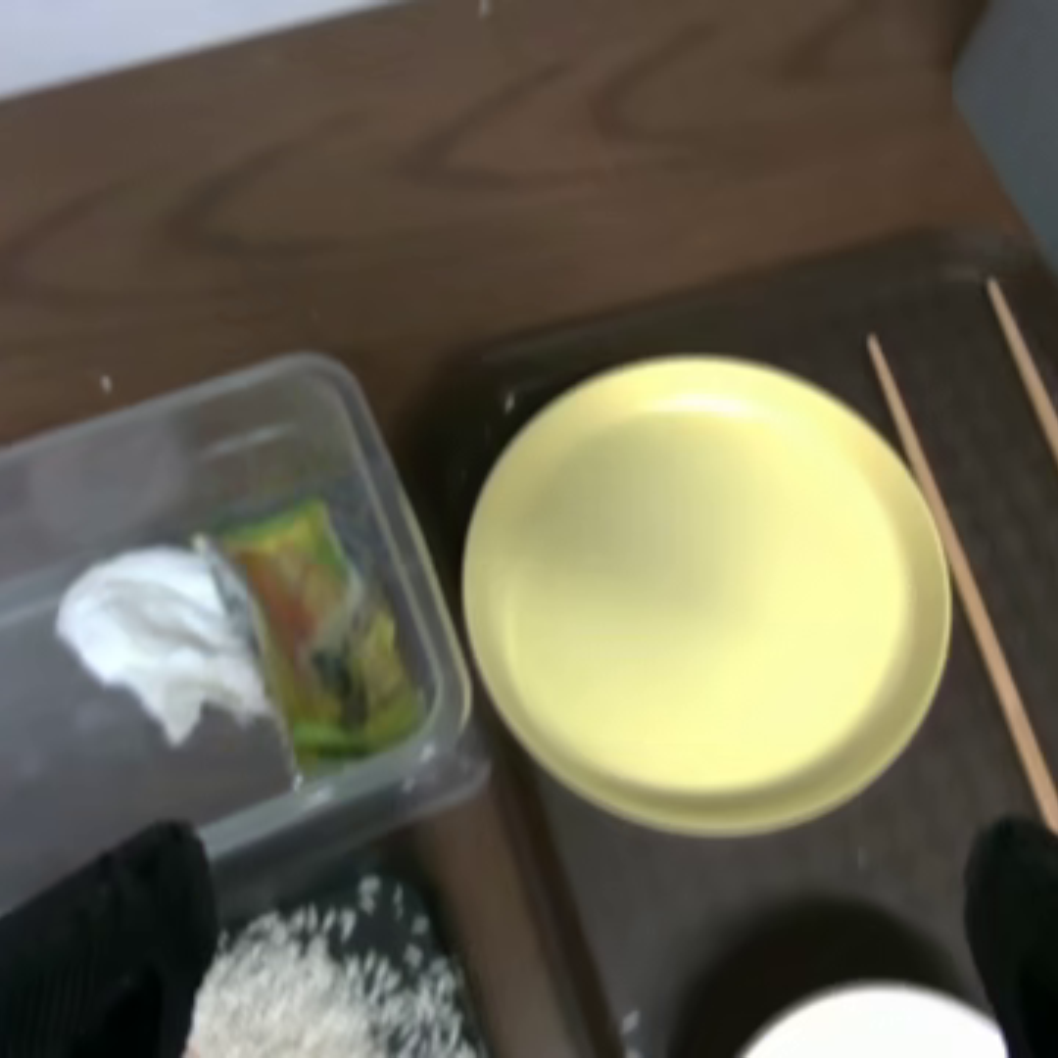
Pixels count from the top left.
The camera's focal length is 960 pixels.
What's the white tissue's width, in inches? 1.9 in
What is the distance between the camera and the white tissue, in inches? 13.0 in
